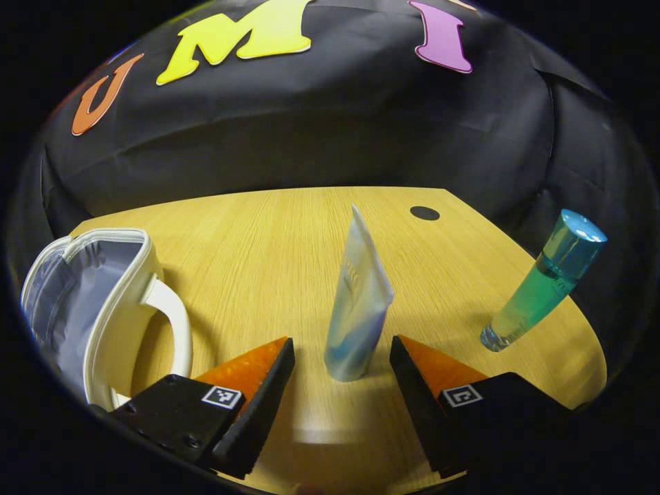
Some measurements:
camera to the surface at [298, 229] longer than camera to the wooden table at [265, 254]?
yes

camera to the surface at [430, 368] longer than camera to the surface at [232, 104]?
no

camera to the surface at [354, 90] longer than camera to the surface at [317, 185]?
no

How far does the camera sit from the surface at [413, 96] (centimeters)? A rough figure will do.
33 cm

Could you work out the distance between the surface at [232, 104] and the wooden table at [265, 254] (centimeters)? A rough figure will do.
34 cm

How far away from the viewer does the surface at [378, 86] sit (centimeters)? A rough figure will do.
31 cm

